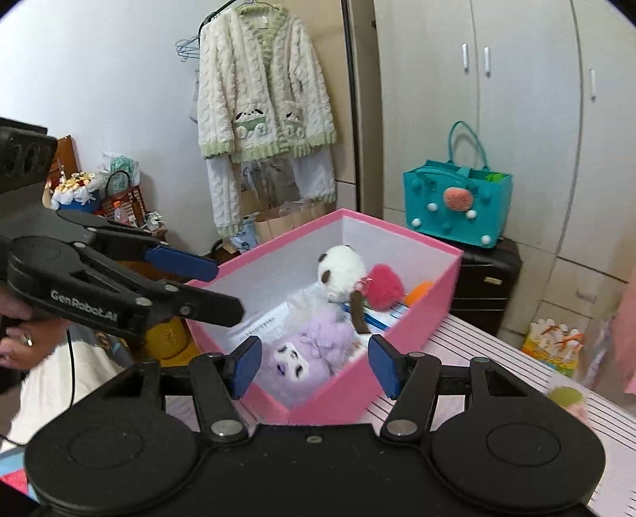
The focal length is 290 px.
Which is more close to camera, the pink pompom at (384, 284) or the teal bag at (457, 203)?
Answer:
pink pompom
Work out how much farther the white panda plush at (342, 271) lies from the camera than the purple plush at (306, 354) does. [metres] A rough figure will do.
Answer:
0.10
Can you tell if the cardigan at (262, 88) is more than 0.5 meters away from the camera?
Answer:
Yep.
I need to know: is point (228, 28) over 0.38 meters from the camera?
Answer:
Yep.
Could you estimate how much farther point (270, 149) is from the camera than point (382, 412)? [metres] A rough figure will do.
Answer:
0.74
